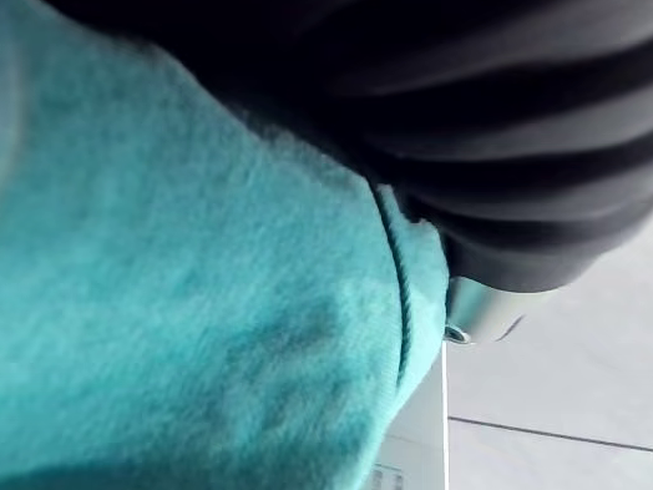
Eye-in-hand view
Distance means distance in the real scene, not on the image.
The spot at <223, 155> and the spot at <57, 299> are 34mm apart.
The z-distance from the camera to the spot at <353, 89> is 69mm.
From the lens, the spot at <196, 178> is about 64mm away.
The spot at <524, 241> appears at a camera distance of 77mm.
The depth of the spot at <165, 112> is 63mm.
The range from the camera to the spot at <223, 155> is 66mm.
The spot at <100, 86> is at a depth of 59mm.
Measured from the camera, the spot at <57, 299> is 53mm away.
